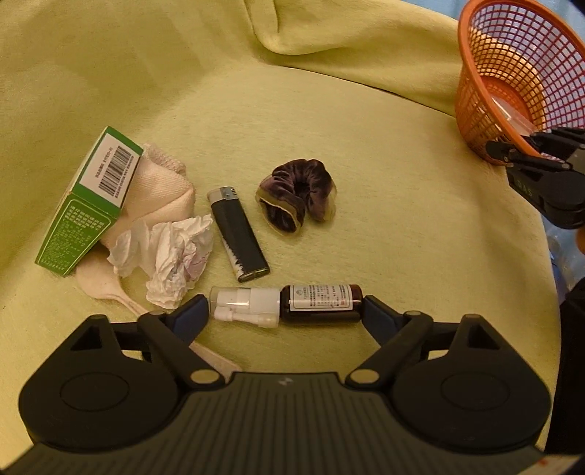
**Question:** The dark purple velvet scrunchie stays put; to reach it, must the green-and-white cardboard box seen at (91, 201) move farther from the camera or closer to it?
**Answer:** Farther

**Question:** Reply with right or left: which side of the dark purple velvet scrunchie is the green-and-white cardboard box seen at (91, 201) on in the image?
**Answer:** Left

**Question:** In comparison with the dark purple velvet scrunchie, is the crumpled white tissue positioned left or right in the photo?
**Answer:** Left

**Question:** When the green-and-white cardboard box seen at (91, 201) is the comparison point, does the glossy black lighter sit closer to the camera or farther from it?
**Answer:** Farther

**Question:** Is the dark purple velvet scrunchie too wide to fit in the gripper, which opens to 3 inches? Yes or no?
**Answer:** No

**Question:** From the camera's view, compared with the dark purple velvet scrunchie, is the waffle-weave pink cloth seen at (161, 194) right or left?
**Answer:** Left

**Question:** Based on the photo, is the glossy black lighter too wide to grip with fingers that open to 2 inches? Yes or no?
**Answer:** No

